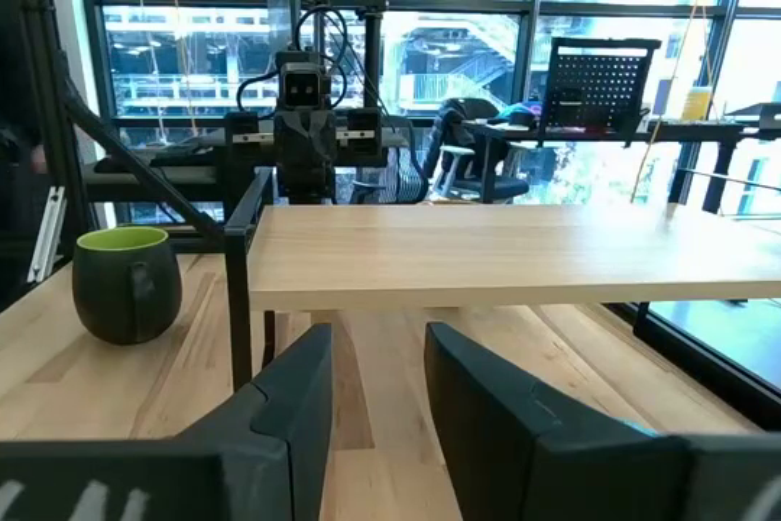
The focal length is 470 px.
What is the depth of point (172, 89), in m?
3.32
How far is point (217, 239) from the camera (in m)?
0.74
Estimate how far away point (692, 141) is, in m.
2.52
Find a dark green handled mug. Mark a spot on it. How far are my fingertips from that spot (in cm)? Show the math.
Where the fingertips would meet: at (386, 341), depth ≈ 10.9 cm
Dark green handled mug: at (126, 274), depth ≈ 44.2 cm
Forward = object depth - fingertip depth = 44.2 - 10.9 = 33.3 cm
Right of the fingertips ≈ -21.3 cm
Down from the fingertips ≈ -0.6 cm
Straight-line distance = √(forward² + right² + down²) = √(33.3² + (-21.3)² + (-0.6)²) = 39.5 cm
